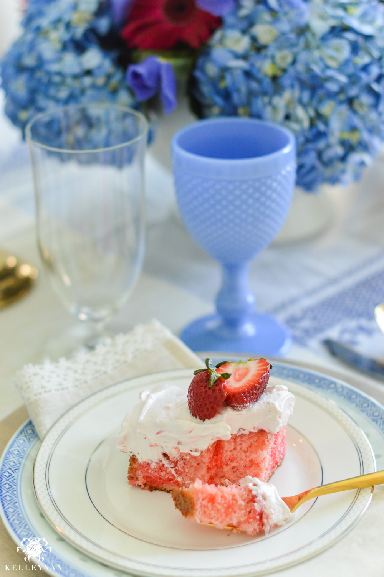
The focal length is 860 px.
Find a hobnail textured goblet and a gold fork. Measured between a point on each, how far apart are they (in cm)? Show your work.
Hobnail textured goblet: at (235, 220), depth: about 55.7 cm
Gold fork: at (335, 488), depth: about 43.9 cm
Difference across the image: about 15.3 cm
Depth difference = 55.7 - 43.9 = 11.8 cm
Distance = sqrt(difference across the image^2 + depth difference^2) = sqrt(15.3^2 + 11.8^2) = 19.3 cm
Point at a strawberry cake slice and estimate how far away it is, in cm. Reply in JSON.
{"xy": [209, 428], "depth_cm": 45.3}
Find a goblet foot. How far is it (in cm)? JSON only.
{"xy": [245, 343], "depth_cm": 61.4}
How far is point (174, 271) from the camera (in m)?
0.699
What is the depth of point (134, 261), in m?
0.618
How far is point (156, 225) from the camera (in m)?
0.764
